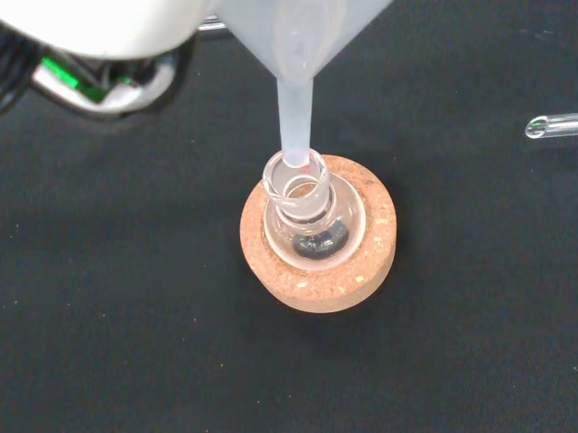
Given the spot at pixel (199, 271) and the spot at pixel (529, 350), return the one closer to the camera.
The spot at pixel (529, 350).
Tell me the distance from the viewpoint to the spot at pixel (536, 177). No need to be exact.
Approx. 294 mm.
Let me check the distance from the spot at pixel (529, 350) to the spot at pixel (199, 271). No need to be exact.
Approx. 172 mm.
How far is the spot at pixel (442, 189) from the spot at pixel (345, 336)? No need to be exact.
Approx. 95 mm.
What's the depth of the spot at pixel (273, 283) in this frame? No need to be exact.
Approx. 270 mm.
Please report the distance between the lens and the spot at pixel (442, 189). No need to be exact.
Approx. 300 mm.
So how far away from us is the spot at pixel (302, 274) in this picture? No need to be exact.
Approx. 270 mm.
